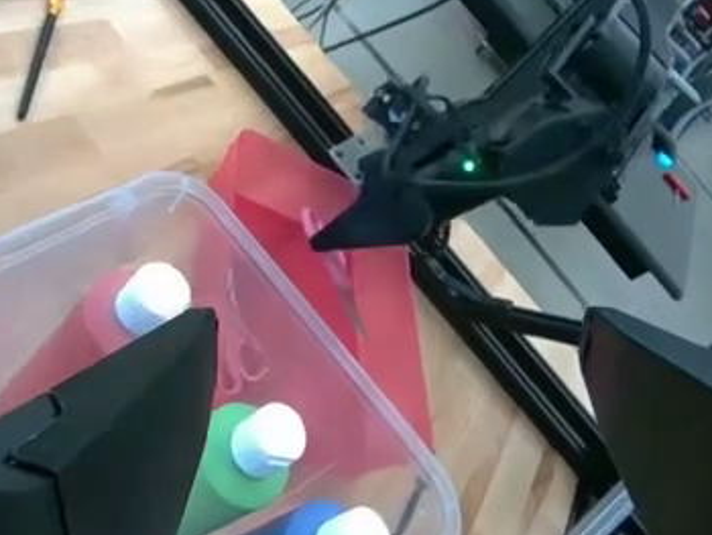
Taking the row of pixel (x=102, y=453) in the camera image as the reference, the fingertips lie above it.
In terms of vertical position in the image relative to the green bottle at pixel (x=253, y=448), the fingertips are further up.
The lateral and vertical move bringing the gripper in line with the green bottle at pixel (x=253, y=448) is 2.0 in to the left and 5.3 in down.
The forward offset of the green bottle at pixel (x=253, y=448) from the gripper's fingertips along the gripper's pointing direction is 5.4 in.
